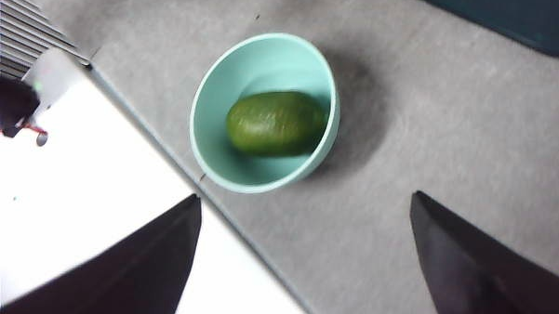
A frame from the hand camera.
With the gripper as reference, the pale teal bowl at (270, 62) sits to the left.
